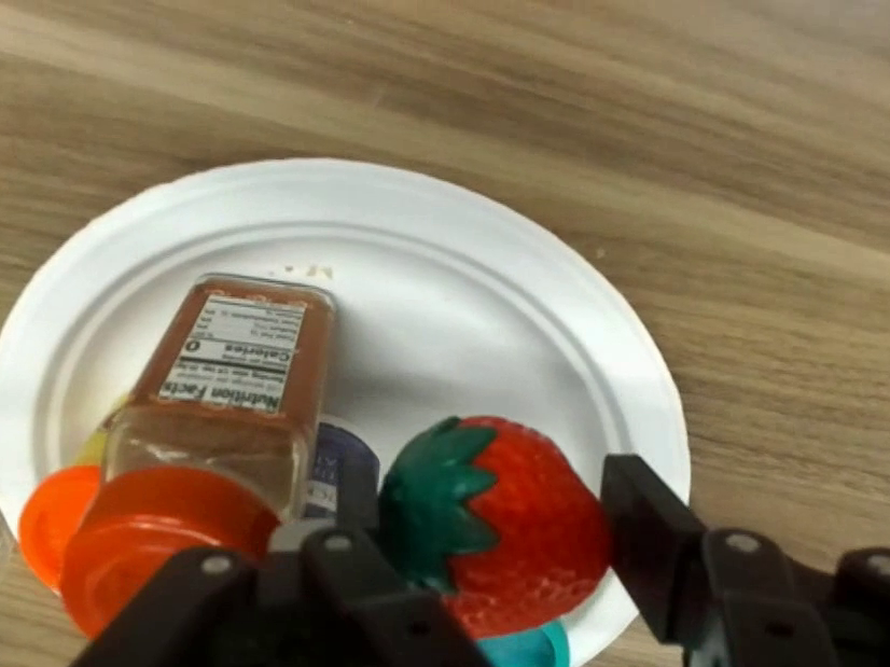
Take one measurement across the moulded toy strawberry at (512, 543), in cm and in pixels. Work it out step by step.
Real size ≈ 4.5 cm
Edge pixels: (410, 441), (575, 606)
Apparent size = √((575 − 410)² + (606 − 441)²) = 233 px
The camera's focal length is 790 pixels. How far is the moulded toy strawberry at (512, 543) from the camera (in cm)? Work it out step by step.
Distance from the camera = focal length × real size ÷ apparent size = 790 × 4.5 ÷ 233 = 15.3 cm
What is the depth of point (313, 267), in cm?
22.6
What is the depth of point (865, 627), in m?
0.113
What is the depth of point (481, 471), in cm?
15.0
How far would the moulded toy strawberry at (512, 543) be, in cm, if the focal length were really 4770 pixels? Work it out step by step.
Distance from the camera = focal length × real size ÷ apparent size = 4770 × 4.5 ÷ 233 = 92.1 cm
